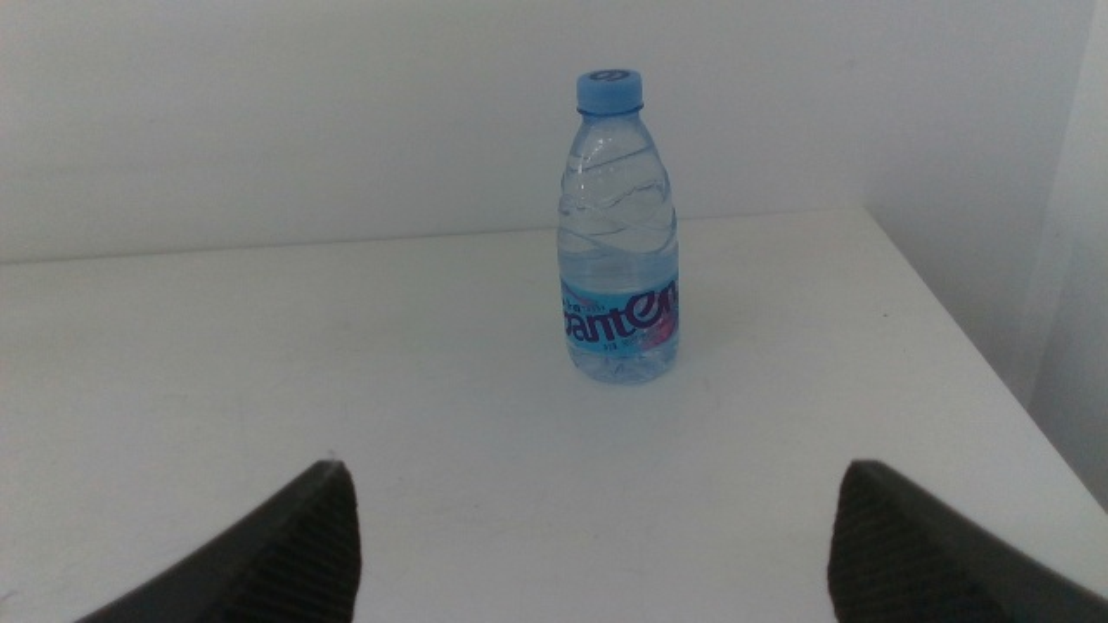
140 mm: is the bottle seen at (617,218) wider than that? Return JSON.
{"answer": false}
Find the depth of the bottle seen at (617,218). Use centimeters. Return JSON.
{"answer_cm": 39.0}
